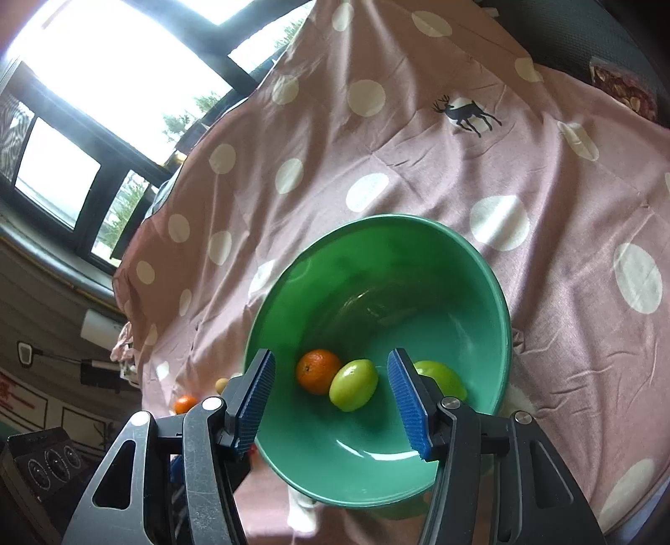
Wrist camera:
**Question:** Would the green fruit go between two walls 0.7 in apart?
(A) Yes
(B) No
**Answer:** B

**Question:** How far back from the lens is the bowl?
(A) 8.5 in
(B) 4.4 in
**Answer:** B

